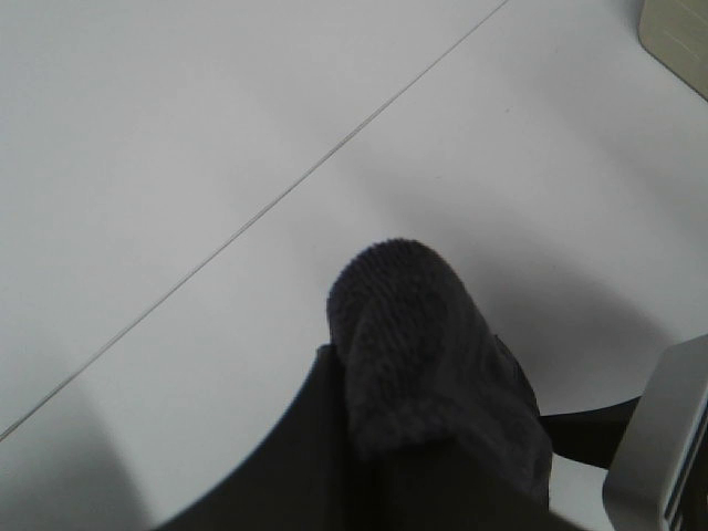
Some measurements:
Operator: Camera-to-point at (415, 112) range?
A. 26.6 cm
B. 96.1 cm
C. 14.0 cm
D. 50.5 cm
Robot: D
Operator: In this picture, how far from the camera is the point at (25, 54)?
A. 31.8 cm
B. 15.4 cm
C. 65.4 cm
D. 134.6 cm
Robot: C
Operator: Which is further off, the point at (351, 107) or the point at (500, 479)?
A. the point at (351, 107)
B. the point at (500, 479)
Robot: A
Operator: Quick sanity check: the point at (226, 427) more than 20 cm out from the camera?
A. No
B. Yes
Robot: B
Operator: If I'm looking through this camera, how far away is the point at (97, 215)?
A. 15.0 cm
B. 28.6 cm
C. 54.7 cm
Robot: C
